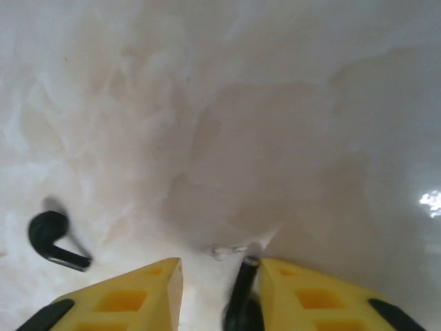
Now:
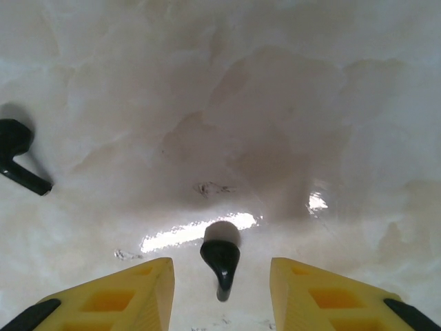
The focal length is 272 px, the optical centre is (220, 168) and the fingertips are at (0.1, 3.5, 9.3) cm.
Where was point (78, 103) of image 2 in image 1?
[89, 186]
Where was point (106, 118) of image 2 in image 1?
[112, 195]
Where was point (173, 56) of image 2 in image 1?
[145, 124]
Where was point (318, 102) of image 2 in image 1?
[308, 132]
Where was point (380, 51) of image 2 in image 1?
[368, 45]
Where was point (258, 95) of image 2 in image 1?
[235, 141]
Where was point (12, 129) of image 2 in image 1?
[49, 219]
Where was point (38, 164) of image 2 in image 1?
[77, 244]
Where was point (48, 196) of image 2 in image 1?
[90, 271]
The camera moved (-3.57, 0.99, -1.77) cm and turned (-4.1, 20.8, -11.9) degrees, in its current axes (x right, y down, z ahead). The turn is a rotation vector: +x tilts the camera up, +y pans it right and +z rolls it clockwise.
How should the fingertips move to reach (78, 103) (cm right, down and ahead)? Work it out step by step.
Same point in image 1: (89, 186)
Lens distortion: small
Without the rotation = (89, 186) rotated by (4.1, -20.8, 11.9) degrees = (-65, 121)
Parallax in x = -65 - 78 = -143 px
Pixels from centre = -65 - 220 = -285 px
Depth = (focal length · move right - pixels from centre · move ahead) / parallax = (272 · (-3.57) - (-285) · (-1.77)) / (-143) = (-971.04 - 504.45) / (-143) = -1475.49 / (-143) = 10.3 cm
Right of the camera = (x - centre x) · depth / focal length = (78 - 220) · 10.3 / 272 = -5.4 cm
Down from the camera = (y - centre y) · depth / focal length = (103 - 168) · 10.3 / 272 = -2.5 cm
Offset = (right, down, depth) - fingertips = (-5.4, -2.5, 10.3) - (0.1, 3.5, 9.3) = (-5.5, -6.0, 1.0) cm
Would closing now pinch that exact spot? no
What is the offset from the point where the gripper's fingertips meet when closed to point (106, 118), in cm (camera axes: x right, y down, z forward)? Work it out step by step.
Same point in image 1: (112, 195)
Lens distortion: small
Without the rotation = (112, 195) rotated by (4.1, -20.8, 11.9) degrees = (-30, 139)
Parallax in x = -30 - 106 = -136 px
Pixels from centre = -30 - 220 = -250 px
Depth = (focal length · move right - pixels from centre · move ahead) / parallax = (272 · (-3.57) - (-250) · (-1.77)) / (-136) = (-971.04 - 442.5) / (-136) = -1413.54 / (-136) = 10.4 cm
Right of the camera = (x - centre x) · depth / focal length = (106 - 220) · 10.4 / 272 = -4.4 cm
Down from the camera = (y - centre y) · depth / focal length = (118 - 168) · 10.4 / 272 = -1.9 cm
Offset = (right, down, depth) - fingertips = (-4.4, -1.9, 10.4) - (0.1, 3.5, 9.3) = (-4.5, -5.4, 1.1) cm
Would closing now pinch that exact spot? no
